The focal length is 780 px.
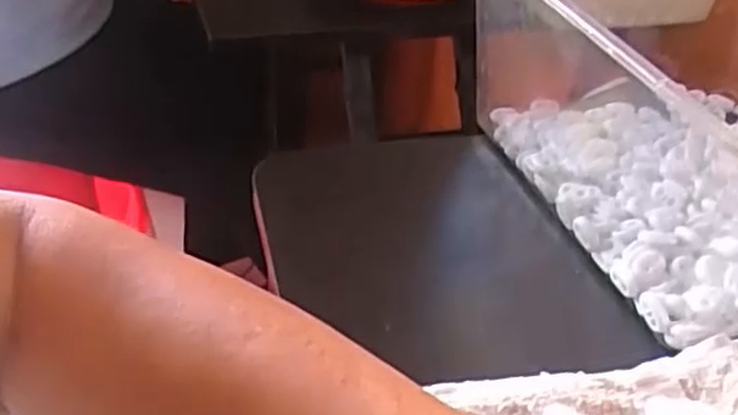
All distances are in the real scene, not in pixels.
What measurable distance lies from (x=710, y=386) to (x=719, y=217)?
12.9 centimetres

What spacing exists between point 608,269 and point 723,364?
0.288 ft

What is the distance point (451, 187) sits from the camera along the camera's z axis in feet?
1.728

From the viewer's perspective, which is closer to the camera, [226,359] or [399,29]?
[226,359]

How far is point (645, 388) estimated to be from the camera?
0.368m

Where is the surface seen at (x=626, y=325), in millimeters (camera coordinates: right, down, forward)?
(140, 64, 417)

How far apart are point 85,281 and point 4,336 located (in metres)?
0.034

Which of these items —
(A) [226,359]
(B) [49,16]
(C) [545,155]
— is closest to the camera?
(A) [226,359]

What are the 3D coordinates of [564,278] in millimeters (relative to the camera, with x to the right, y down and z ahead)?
(114, 41, 448)

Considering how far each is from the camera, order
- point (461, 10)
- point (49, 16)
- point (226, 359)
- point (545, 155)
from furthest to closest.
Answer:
point (49, 16) > point (461, 10) > point (545, 155) > point (226, 359)

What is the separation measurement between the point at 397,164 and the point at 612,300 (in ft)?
0.602

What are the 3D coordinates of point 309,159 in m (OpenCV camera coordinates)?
(-0.041, -0.034, 0.542)

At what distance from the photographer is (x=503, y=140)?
1.795 ft

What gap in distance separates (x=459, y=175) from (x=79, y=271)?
296 mm

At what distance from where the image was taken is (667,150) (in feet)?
1.715

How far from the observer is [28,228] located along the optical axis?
0.295 meters

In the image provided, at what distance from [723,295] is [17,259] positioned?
0.344m

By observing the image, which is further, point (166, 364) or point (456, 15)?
point (456, 15)

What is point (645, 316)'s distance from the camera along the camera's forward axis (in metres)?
0.412

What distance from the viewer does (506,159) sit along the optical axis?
1.739 ft

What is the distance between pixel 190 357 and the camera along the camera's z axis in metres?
0.279

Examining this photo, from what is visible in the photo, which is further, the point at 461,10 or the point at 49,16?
the point at 49,16

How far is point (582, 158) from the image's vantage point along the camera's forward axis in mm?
517
